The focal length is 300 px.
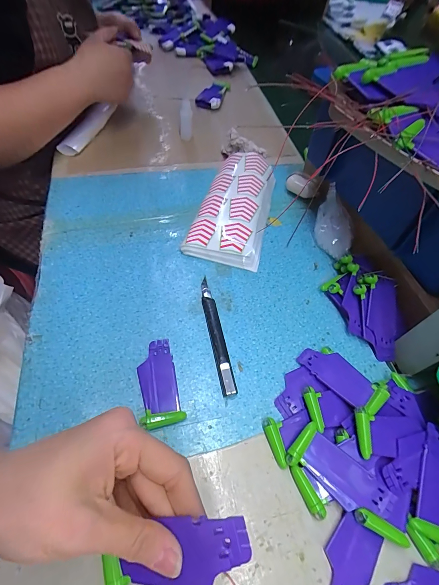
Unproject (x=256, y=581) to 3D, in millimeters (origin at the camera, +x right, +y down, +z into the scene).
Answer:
(29, 230, 239)

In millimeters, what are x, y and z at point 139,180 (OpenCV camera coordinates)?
(-131, -183, 493)

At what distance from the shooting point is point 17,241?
22.81 inches

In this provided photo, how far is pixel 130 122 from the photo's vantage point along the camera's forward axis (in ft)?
1.939

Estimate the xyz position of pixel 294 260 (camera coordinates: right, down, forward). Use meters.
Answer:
(0.106, -0.045, 0.426)

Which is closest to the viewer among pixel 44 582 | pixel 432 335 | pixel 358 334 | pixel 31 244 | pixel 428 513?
pixel 44 582

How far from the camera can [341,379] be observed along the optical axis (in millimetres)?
319

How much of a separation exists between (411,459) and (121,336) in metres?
0.312

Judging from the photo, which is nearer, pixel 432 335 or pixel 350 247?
pixel 432 335

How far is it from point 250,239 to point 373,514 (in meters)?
0.314

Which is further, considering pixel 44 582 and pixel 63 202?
pixel 63 202

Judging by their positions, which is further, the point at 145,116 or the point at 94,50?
the point at 145,116

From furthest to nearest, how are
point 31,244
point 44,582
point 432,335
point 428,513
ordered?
point 31,244 > point 432,335 > point 428,513 > point 44,582

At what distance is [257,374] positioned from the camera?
1.092ft

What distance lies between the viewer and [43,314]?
350 millimetres

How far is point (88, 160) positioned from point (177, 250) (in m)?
0.276

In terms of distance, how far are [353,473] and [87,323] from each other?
31.0 centimetres

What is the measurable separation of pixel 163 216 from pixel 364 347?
329 millimetres

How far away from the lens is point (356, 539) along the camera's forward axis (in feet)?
0.818

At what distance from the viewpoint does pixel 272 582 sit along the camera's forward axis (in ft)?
0.785

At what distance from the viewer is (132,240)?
42.4 centimetres

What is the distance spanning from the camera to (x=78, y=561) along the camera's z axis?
23.7 centimetres

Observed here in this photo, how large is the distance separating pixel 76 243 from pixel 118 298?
110mm
